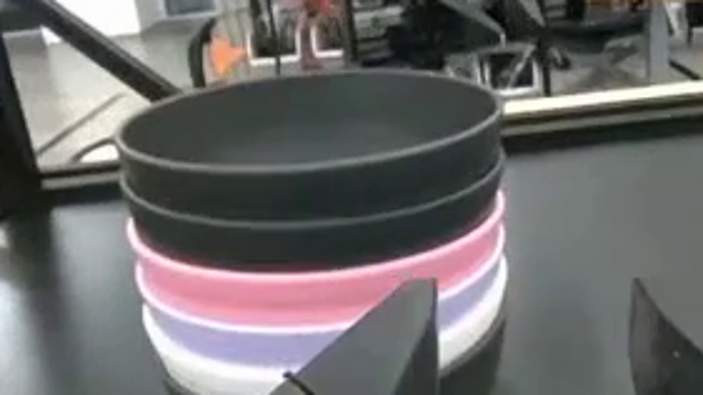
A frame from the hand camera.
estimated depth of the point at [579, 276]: 20 inches
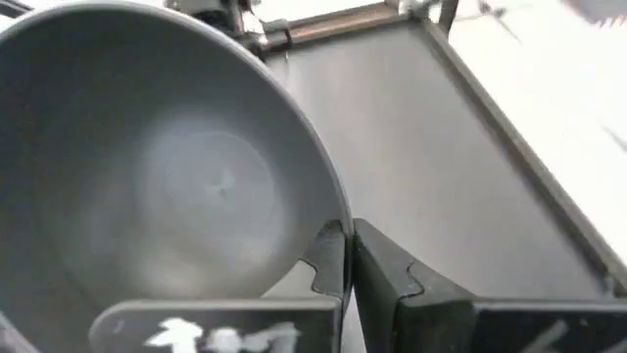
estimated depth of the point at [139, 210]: 6 inches
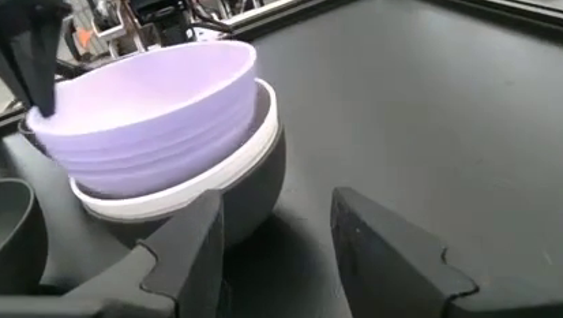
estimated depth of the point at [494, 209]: 11 inches
